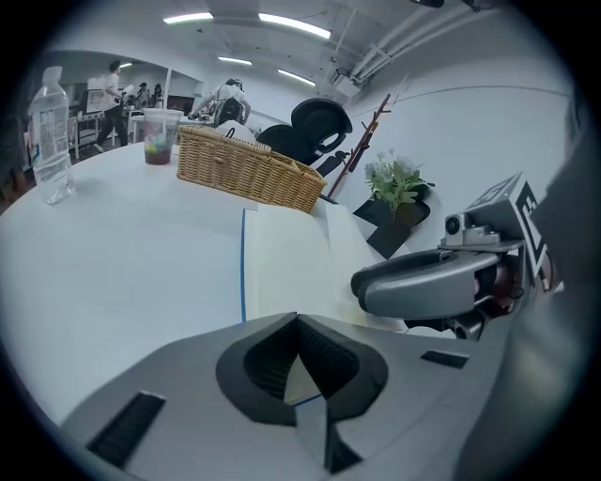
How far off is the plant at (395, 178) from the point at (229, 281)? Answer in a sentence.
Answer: The distance of the point at (229, 281) from the plant at (395, 178) is about 0.410 metres.
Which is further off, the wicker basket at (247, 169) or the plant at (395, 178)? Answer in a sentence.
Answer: Between the plant at (395, 178) and the wicker basket at (247, 169), the one that lies farther from the camera is the plant.
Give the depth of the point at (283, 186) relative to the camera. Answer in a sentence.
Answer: The camera's distance to the point at (283, 186) comes out to 0.265 metres.
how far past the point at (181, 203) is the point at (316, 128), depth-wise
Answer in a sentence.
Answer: Behind the point at (181, 203), at a greater camera distance, sits the point at (316, 128), by 0.238 metres.
